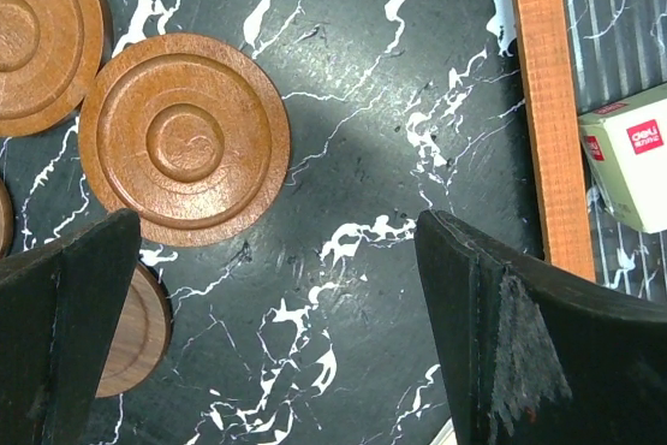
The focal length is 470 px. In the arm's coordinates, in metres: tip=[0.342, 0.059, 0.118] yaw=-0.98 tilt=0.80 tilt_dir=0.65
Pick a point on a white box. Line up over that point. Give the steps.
White box: at (638, 154)
Going straight down, the gripper lands at: (294, 180)
Error right in the picture ≈ 0.154 m
Error up in the picture ≈ 0.017 m
Picture right, in the arm's axes = (cos(yaw), sin(yaw)) = (cos(-0.98), sin(-0.98)) = (0.557, -0.830)
Picture up, in the arm's axes = (-sin(yaw), cos(yaw)) = (0.830, 0.557)
Move = error right · picture right + error up · picture up = 0.154 · (0.557, -0.830) + 0.017 · (0.830, 0.557) = (0.100, -0.118) m
Goal = tip + move = (0.342, 0.059) + (0.100, -0.118) = (0.442, -0.059) m
Distance to move = √(0.100² + (-0.118)²) = 0.155 m
Already lined up (within 0.02 m)? 0.155 ≥ 0.02, so no
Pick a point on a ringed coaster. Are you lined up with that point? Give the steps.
Ringed coaster: at (184, 138)
Going straight down, the gripper lands at: (294, 180)
Error right in the picture ≈ -0.056 m
Error up in the picture ≈ 0.022 m
Picture right, in the arm's axes = (cos(yaw), sin(yaw)) = (cos(-0.98), sin(-0.98)) = (0.557, -0.830)
Picture up, in the arm's axes = (-sin(yaw), cos(yaw)) = (0.830, 0.557)
Move = error right · picture right + error up · picture up = -0.056 · (0.557, -0.830) + 0.022 · (0.830, 0.557) = (-0.013, 0.059) m
Goal = tip + move = (0.342, 0.059) + (-0.013, 0.059) = (0.329, 0.118) m
Distance to move = √((-0.013)² + 0.059²) = 0.060 m
Lined up (within 0.02 m)? 0.060 ≥ 0.02, so no
